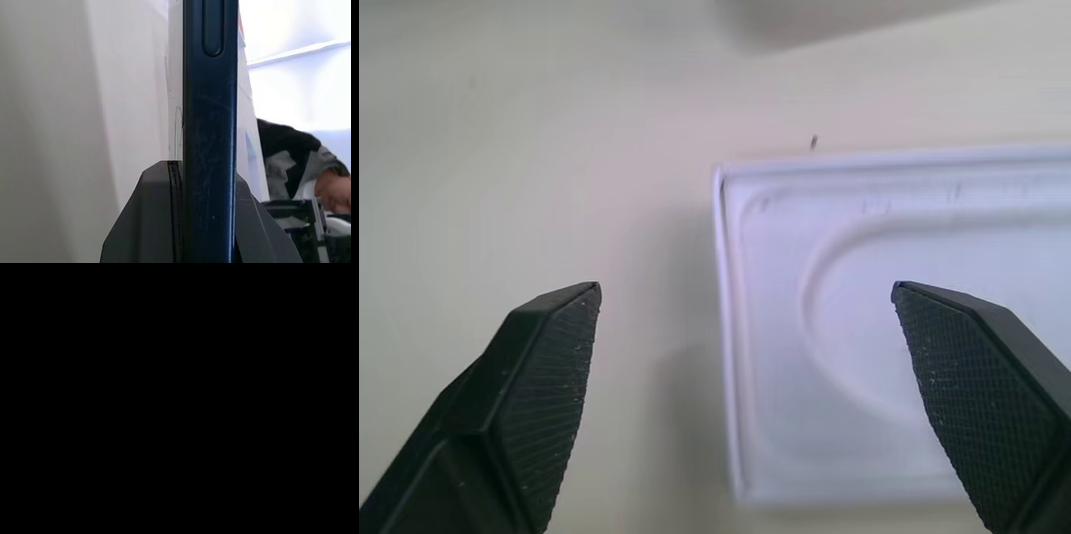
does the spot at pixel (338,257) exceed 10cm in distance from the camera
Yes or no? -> yes
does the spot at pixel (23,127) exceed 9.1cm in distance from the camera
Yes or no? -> yes
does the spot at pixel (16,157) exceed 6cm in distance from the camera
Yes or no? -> yes
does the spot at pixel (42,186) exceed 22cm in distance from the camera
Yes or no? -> no
